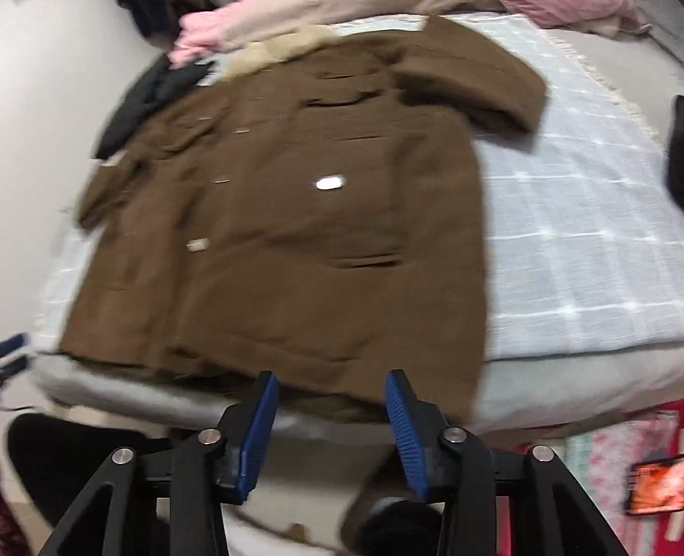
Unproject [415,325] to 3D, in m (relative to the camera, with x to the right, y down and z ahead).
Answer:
(0.048, 0.030, 0.190)

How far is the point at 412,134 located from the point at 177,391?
13.49 inches

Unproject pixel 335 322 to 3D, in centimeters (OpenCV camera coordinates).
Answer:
(-0.5, 3.1, 20.9)

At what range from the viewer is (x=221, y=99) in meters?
0.476

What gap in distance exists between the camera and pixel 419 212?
0.769ft

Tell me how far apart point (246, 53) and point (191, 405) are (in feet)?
2.163

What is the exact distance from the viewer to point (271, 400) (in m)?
0.096

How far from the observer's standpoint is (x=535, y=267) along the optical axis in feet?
0.664

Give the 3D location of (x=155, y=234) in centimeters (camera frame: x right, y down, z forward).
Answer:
(-24.4, -6.0, 34.5)

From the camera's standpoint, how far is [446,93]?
0.256 m

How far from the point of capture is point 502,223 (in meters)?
0.227

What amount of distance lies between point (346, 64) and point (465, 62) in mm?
203

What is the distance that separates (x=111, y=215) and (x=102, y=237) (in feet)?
0.148

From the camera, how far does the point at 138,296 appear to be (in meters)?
0.303

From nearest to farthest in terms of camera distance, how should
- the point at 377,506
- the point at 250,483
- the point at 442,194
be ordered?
1. the point at 250,483
2. the point at 442,194
3. the point at 377,506

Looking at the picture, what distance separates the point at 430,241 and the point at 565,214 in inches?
5.37

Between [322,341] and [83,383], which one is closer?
[322,341]

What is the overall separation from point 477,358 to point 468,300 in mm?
38

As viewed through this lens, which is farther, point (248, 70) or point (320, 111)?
point (248, 70)

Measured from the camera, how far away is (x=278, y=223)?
0.276m

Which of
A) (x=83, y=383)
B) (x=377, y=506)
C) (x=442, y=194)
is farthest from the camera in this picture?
(x=377, y=506)

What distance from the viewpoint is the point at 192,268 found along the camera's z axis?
28.9 cm
